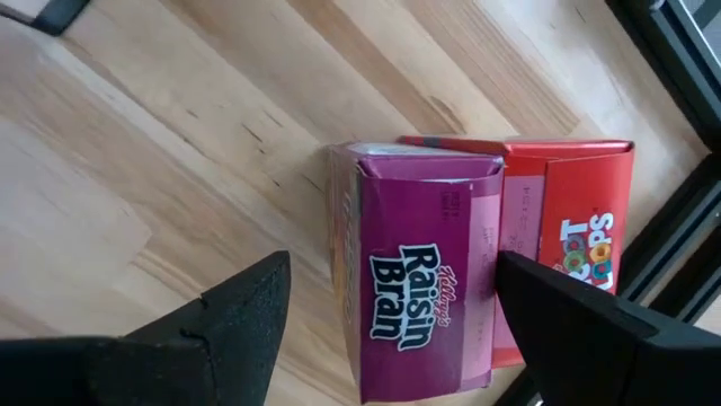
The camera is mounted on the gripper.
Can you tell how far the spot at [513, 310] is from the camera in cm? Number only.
10.3
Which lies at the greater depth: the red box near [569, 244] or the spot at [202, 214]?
spot at [202, 214]
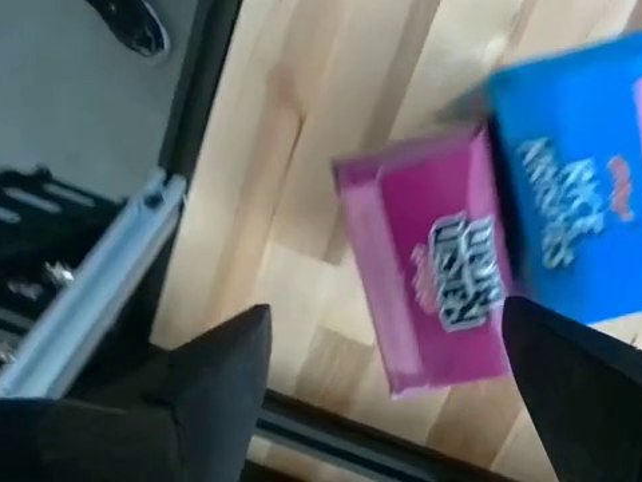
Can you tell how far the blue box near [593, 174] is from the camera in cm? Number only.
10.0
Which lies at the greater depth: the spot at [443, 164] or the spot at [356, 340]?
spot at [356, 340]
